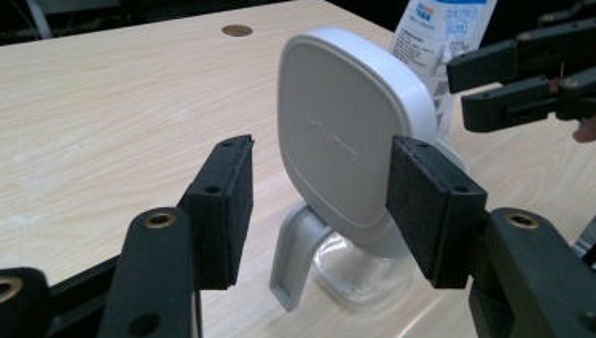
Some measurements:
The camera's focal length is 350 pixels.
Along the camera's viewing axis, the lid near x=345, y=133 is thirteen centimetres out.
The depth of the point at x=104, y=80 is forty-one centimetres.
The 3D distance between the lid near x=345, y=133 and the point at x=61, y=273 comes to twenty-two centimetres.
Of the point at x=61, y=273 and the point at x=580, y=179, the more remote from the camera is the point at x=580, y=179.
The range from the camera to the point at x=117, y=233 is twenty-six centimetres.
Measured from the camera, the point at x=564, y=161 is thirty-eight centimetres away.
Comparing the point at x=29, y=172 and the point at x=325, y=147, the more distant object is the point at x=29, y=172.
